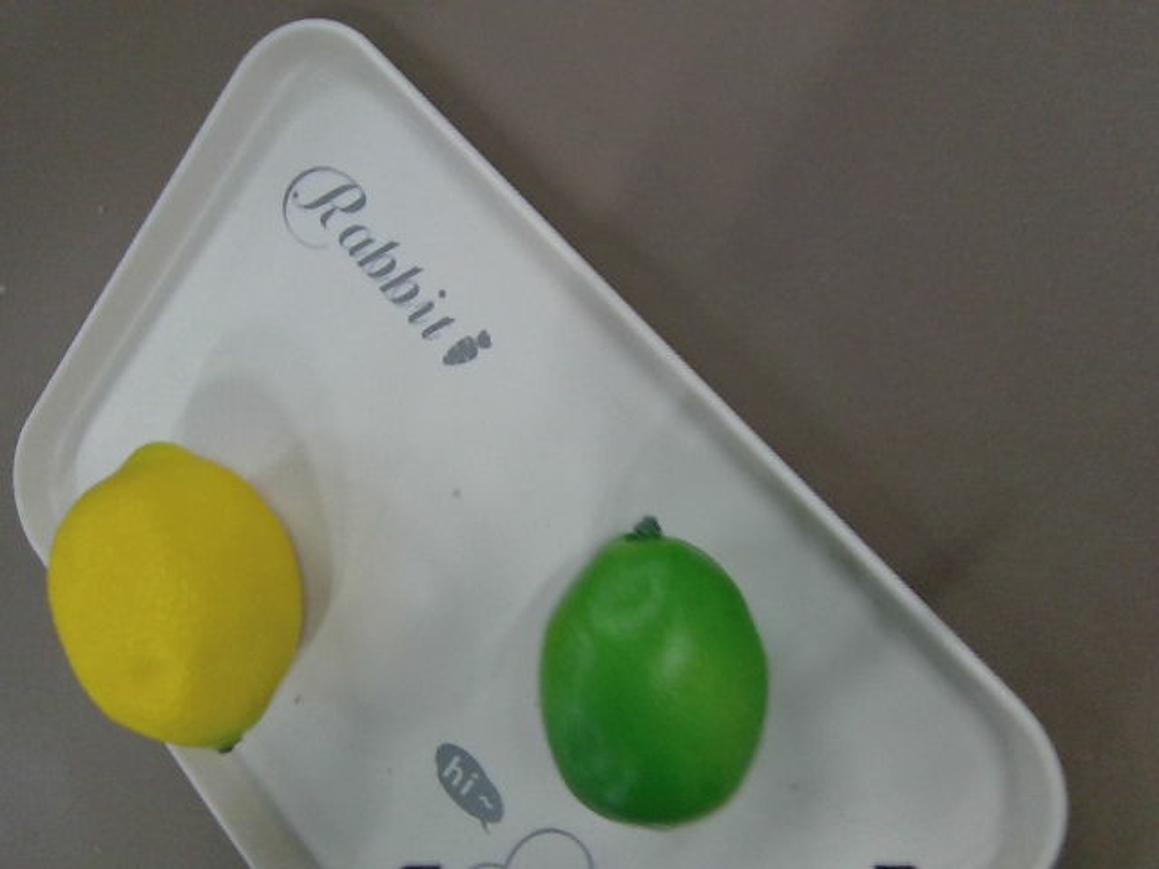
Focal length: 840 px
Query: If one person said the yellow lemon seen at (174, 583) is left of the green lemon seen at (654, 670) and another said the green lemon seen at (654, 670) is left of the yellow lemon seen at (174, 583), which claim would be right, the second claim or the first claim?
Result: the first claim
Query: If the image is turned a quarter turn counterclockwise, does the green lemon seen at (654, 670) end up higher or lower than the yellow lemon seen at (174, 583)?
Result: higher
